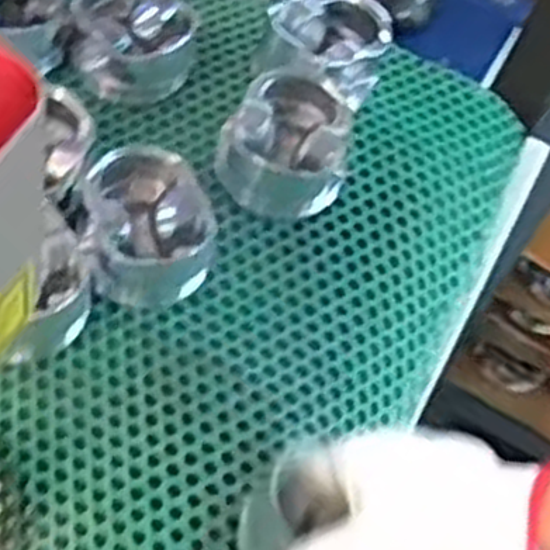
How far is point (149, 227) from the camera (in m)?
0.64
